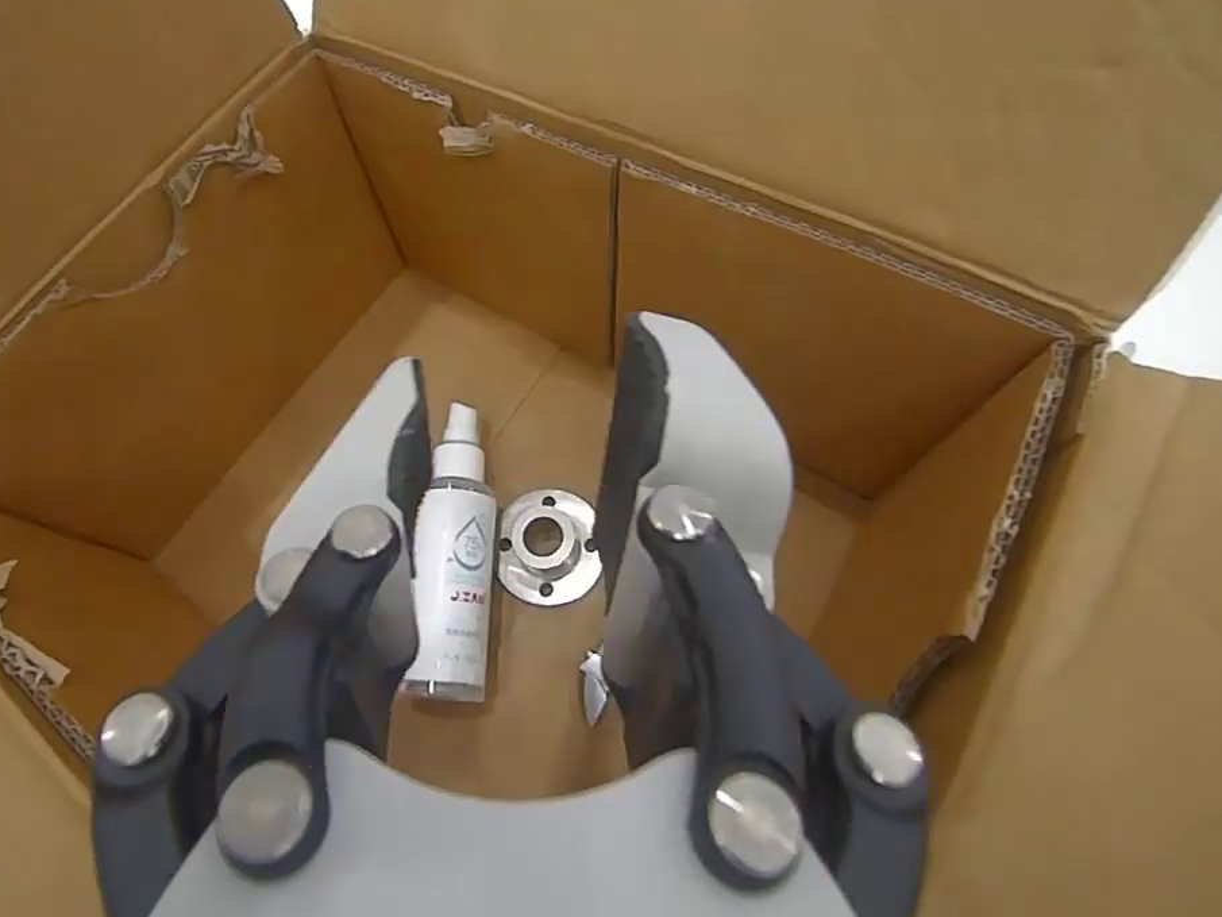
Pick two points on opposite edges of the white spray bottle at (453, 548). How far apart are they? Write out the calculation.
Physical span: about 13.5 cm
Edges: (443, 700), (464, 404)
Apparent span = sqrt((464 - 443)^2 + (700 - 404)^2) = 297 px
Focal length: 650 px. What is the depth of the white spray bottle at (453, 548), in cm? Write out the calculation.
Distance = focal length * physical span / apparent span = 650 * 13.5 / 297 = 29.5 cm
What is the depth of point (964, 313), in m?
0.19
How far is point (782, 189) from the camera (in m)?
0.20
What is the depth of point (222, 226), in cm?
27.4
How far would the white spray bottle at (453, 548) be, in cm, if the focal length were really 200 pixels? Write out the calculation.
Distance = focal length * physical span / apparent span = 200 * 13.5 / 297 = 9.1 cm
